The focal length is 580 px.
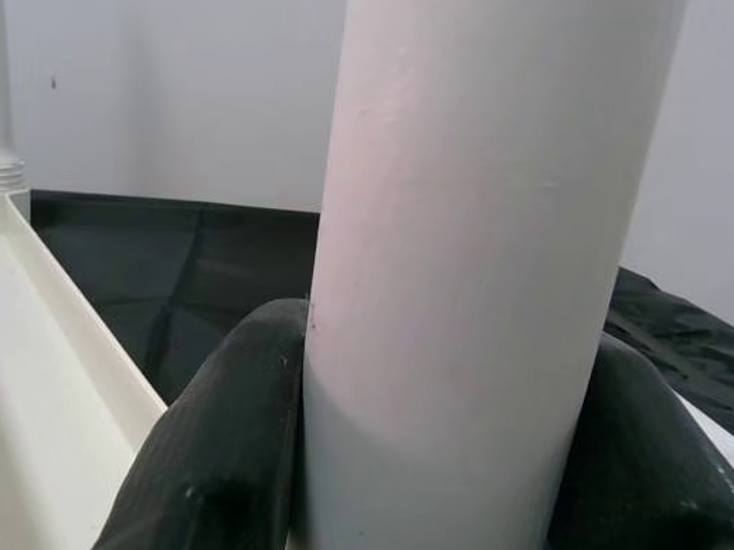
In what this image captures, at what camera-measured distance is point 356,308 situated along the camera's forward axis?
6.3 centimetres

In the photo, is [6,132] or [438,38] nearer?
[438,38]

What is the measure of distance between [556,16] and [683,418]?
0.149ft

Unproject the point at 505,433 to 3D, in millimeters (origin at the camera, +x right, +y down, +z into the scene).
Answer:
(15, 17, 62)

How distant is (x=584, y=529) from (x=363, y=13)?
0.063 metres

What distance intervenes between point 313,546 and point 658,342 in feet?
1.821

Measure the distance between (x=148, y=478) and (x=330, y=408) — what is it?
21 millimetres

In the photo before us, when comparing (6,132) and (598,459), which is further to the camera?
(6,132)

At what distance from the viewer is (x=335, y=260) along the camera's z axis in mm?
65

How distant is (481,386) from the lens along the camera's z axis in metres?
0.060

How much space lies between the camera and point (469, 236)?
58 millimetres

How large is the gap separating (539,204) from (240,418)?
0.038 m

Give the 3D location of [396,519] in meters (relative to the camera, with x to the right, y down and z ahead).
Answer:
(0.003, 0.028, 0.065)

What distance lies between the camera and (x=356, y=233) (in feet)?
0.204

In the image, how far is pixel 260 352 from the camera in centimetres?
6.9

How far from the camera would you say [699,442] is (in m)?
0.061

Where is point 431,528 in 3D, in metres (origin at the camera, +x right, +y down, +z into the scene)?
(0.007, 0.029, 0.065)

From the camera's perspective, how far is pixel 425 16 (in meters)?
0.057

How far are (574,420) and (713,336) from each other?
57.5 cm

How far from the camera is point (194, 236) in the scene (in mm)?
603

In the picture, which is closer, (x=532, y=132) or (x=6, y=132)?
(x=532, y=132)
